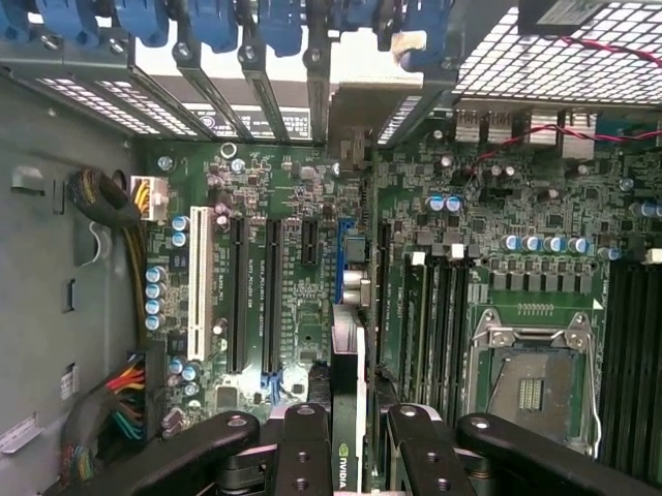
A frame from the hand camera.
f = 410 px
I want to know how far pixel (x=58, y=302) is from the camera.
0.171 m
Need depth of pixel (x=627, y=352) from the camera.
0.241 m
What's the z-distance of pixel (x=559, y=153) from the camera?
0.212 m
